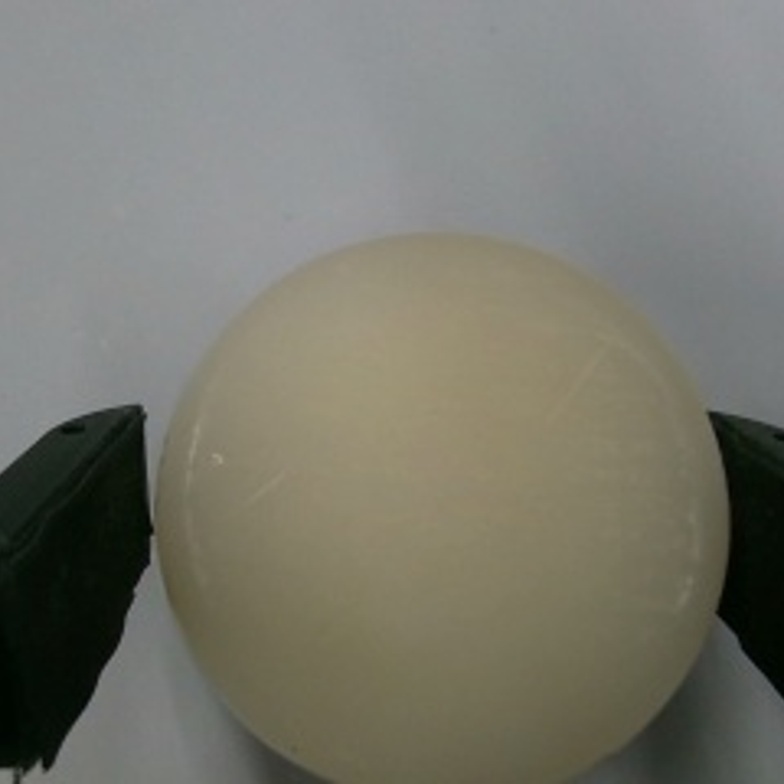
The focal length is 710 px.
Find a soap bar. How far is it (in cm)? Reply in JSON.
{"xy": [439, 504], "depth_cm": 7.8}
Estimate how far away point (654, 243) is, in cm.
11.8
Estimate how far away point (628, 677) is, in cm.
7.6
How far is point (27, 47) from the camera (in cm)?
13.5
